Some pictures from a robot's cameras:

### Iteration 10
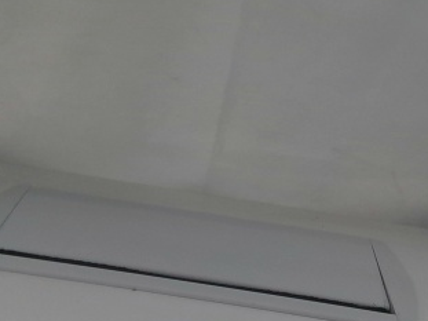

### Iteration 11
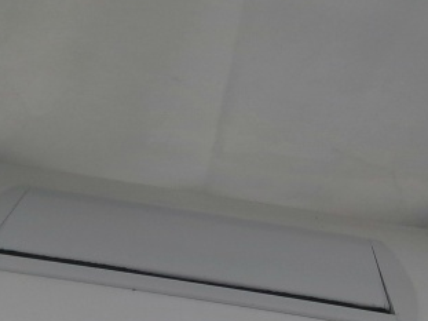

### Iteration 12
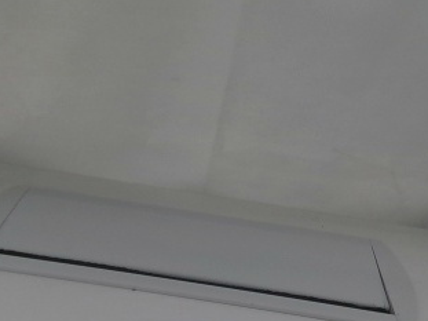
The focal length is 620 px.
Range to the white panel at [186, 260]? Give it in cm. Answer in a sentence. It's 46.1cm away.
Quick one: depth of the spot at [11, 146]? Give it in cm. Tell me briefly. Somewhere near 57.3cm.
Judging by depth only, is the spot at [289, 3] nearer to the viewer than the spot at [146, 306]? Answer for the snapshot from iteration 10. nope
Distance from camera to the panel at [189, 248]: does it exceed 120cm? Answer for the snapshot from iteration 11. nope
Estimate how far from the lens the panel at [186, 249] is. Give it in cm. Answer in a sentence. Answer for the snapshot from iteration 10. It's about 47.5cm away.
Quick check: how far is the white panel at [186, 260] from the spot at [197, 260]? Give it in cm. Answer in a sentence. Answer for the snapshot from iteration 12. My estimate is 0.8cm.
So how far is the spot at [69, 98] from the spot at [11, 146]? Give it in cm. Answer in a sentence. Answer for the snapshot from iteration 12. That's roughly 7.8cm.
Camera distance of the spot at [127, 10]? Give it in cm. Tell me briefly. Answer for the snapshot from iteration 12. Looks like 50.0cm.
